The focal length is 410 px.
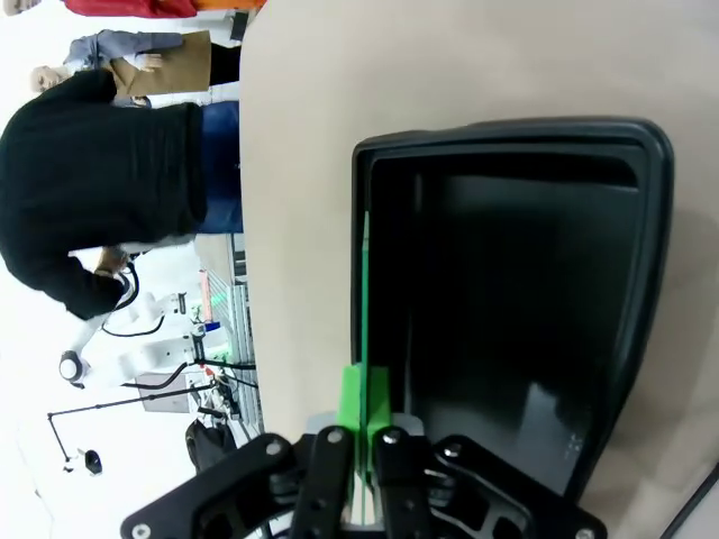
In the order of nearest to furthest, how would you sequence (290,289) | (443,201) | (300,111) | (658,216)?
1. (658,216)
2. (443,201)
3. (300,111)
4. (290,289)

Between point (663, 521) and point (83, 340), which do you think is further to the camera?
point (83, 340)

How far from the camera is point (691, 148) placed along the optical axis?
3.08 inches

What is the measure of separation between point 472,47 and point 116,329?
2.44m

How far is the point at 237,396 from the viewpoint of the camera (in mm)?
1574

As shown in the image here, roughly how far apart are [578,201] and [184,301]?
2290 mm

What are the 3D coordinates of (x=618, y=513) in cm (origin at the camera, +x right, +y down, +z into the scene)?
(9.4, 8.4, 10.6)

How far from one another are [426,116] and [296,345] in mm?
264

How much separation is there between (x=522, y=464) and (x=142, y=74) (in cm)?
226.1

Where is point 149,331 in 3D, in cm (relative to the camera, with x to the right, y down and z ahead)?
(-122.7, 30.3, 212.5)

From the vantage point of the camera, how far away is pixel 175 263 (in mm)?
2605

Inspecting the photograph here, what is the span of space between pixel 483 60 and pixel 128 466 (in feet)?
10.33

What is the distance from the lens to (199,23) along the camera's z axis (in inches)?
85.35

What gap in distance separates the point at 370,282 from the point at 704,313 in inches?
5.58

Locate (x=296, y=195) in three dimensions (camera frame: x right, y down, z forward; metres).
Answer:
(-0.053, -0.070, 0.329)

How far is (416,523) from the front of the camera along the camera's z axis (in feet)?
0.24

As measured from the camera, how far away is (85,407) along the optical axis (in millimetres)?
2244

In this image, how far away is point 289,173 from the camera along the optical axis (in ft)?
1.11

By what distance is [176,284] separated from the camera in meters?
2.60

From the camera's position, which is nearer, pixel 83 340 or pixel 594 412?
pixel 594 412

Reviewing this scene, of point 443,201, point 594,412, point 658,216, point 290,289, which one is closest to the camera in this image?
point 658,216

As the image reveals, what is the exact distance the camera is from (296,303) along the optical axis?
1.197ft
